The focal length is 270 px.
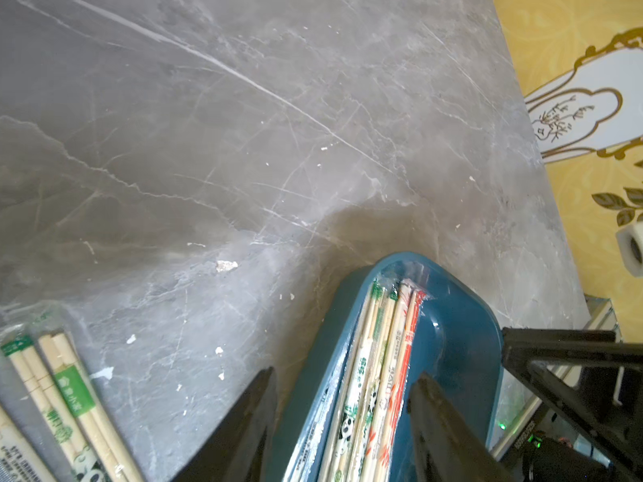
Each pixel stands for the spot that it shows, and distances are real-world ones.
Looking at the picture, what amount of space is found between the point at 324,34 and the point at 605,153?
463mm

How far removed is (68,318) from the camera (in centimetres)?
17.4

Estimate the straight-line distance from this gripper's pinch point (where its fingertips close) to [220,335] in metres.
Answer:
0.136

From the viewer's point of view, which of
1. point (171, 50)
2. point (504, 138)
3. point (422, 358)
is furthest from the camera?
point (504, 138)

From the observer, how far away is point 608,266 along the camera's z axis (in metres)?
0.433

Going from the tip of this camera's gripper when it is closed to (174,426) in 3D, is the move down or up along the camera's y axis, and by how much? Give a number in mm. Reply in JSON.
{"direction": "down", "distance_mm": 68}

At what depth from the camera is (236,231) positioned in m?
0.216

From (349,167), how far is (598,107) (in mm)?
431

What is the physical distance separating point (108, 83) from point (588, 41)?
1.946ft

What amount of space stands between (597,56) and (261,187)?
520 mm

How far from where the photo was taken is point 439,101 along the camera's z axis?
32.1 centimetres

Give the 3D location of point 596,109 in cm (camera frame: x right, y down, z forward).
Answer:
(42.3, -18.9, 38.3)

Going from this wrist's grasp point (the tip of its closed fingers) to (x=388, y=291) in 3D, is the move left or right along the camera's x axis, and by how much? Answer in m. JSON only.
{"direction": "right", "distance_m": 0.058}

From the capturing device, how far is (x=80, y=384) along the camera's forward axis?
16.9 centimetres

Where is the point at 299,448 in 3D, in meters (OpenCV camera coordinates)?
(-0.012, 0.115, 0.162)

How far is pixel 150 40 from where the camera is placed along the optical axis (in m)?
0.205

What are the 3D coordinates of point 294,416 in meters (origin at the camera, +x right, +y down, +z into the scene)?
(-0.018, 0.114, 0.191)

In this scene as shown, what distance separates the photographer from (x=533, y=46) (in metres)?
0.417

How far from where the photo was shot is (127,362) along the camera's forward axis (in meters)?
0.183

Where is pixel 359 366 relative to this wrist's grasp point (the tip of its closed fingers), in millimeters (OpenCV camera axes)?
(27, 51, 134)

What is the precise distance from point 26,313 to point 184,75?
6.97 inches

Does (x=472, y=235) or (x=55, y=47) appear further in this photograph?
(x=472, y=235)

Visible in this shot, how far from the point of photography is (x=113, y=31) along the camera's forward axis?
19.6cm

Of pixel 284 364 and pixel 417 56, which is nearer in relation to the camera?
pixel 284 364

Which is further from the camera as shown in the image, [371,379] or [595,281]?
[595,281]

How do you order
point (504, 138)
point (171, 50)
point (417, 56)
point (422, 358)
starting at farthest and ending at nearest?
point (504, 138) → point (417, 56) → point (422, 358) → point (171, 50)

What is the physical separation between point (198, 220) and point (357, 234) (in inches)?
5.38
